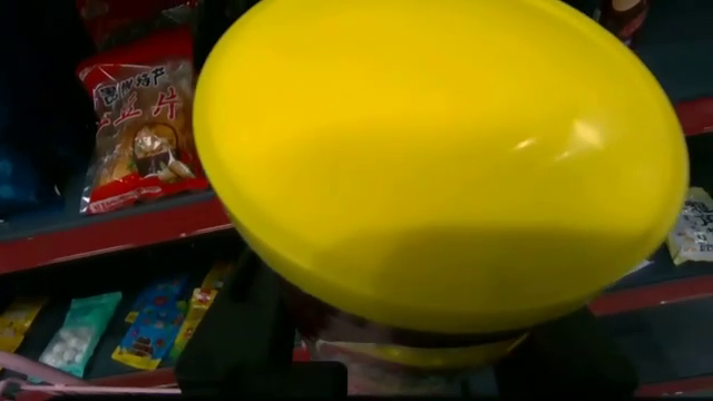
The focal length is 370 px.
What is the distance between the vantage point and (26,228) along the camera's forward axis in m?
0.503

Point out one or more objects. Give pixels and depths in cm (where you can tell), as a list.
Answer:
- chip canister (440,156)
- red snack bag (139,134): 48.2 cm

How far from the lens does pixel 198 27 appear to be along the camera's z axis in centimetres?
58.9

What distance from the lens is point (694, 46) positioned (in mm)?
500

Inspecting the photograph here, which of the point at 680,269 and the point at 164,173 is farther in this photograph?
the point at 680,269

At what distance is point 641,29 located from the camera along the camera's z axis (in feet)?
1.713

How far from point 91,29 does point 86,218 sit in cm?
31.9

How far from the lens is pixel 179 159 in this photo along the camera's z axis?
1.548ft

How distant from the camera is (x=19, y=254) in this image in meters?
0.497

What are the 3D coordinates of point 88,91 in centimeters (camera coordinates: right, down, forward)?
(-40.3, -17.4, 52.9)

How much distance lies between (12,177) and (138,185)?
0.671 ft

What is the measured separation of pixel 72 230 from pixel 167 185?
0.476 ft

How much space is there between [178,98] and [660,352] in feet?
4.121

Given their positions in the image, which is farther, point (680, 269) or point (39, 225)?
point (680, 269)

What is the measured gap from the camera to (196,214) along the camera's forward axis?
1.507ft

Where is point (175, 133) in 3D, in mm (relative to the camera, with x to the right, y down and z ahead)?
(-249, -103, 484)

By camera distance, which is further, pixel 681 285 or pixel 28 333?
pixel 28 333

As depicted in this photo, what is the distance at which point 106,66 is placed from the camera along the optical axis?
0.528 metres
